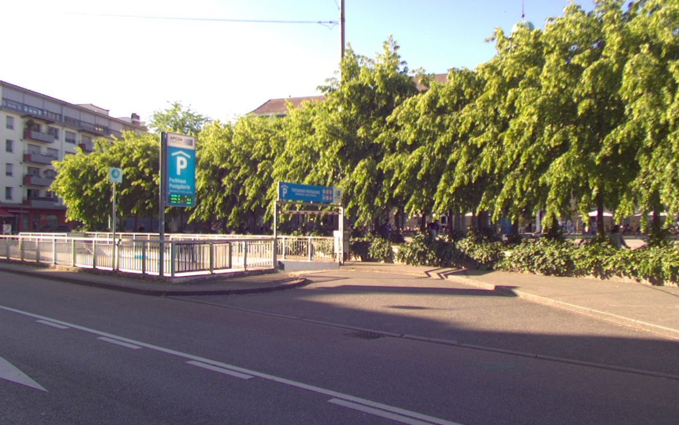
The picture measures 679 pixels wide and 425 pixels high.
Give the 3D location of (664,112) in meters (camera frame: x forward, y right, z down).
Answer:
(11.26, 6.66, -2.00)

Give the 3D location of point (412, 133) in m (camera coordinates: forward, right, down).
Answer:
(17.55, 2.42, -2.58)

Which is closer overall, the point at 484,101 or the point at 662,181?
the point at 662,181

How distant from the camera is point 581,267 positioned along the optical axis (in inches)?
564

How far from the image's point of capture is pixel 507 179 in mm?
15275

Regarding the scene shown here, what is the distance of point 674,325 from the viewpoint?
26.7 feet

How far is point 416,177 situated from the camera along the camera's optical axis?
17749mm

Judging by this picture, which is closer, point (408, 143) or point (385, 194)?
point (408, 143)

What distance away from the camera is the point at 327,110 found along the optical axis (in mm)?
22860

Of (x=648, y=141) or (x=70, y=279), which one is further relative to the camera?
(x=70, y=279)

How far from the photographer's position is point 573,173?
1288cm

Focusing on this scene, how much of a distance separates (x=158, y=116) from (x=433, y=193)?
41.1 m

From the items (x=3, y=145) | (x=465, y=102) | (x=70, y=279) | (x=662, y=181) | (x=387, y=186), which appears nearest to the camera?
(x=662, y=181)

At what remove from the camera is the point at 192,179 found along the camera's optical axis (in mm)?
14532

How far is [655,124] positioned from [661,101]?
64 cm

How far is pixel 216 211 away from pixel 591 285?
2124 centimetres

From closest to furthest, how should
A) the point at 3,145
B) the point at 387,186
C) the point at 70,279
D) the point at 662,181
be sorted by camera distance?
the point at 662,181, the point at 70,279, the point at 387,186, the point at 3,145

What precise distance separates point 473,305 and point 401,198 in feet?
30.5

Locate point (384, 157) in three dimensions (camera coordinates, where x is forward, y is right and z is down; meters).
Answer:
(19.22, 1.64, -1.96)

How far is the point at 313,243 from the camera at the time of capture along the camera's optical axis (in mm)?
20327

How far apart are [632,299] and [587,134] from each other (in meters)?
4.60

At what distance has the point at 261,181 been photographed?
85.4ft

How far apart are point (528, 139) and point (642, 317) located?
649cm
